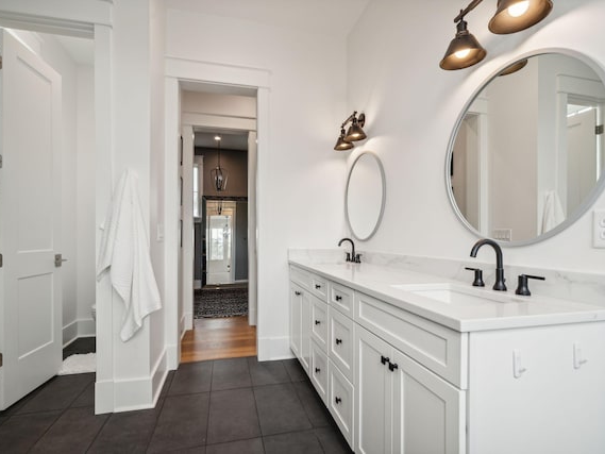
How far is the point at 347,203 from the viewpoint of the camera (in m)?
3.04

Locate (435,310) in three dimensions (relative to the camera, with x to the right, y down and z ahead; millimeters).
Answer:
(408, 257, 938)

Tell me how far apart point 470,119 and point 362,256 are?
1430 millimetres

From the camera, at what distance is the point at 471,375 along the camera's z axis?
84 cm

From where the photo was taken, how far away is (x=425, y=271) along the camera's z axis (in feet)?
6.16

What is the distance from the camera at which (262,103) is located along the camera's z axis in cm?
290

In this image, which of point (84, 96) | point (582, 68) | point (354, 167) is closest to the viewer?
point (582, 68)

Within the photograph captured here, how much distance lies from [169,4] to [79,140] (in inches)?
72.5

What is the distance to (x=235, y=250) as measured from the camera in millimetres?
7639

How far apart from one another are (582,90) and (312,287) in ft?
5.75

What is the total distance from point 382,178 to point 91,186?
3175mm

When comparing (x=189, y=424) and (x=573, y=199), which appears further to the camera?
(x=189, y=424)

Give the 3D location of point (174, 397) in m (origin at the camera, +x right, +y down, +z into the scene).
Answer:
(-0.90, 1.20, 2.20)

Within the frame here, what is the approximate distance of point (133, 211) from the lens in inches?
77.9

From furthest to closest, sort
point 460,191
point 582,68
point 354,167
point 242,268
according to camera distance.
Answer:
point 242,268
point 354,167
point 460,191
point 582,68

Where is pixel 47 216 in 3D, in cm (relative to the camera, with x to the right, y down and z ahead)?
(-199, -8, 246)

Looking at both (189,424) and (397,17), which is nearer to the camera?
(189,424)

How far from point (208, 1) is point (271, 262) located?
2328 millimetres

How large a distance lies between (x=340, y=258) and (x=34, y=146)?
2.63m

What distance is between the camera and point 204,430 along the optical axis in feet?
5.97

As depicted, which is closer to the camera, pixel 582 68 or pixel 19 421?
pixel 582 68

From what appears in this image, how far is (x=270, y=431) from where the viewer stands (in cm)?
179

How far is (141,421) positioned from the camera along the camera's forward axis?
6.26 feet
